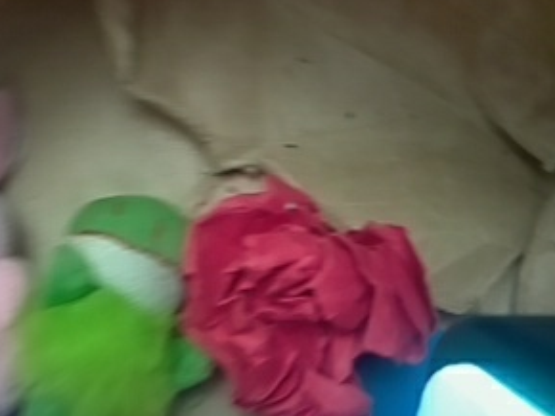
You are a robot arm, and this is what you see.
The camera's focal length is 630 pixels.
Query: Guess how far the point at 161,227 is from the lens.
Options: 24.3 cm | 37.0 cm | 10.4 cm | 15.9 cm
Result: 15.9 cm
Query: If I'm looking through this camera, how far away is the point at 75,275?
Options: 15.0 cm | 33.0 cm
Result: 15.0 cm
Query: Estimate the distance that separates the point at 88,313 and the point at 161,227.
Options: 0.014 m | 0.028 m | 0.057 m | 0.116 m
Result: 0.028 m
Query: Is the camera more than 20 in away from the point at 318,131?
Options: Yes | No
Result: No
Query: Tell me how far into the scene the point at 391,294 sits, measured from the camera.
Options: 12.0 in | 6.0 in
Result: 6.0 in
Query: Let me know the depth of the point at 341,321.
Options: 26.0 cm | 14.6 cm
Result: 14.6 cm
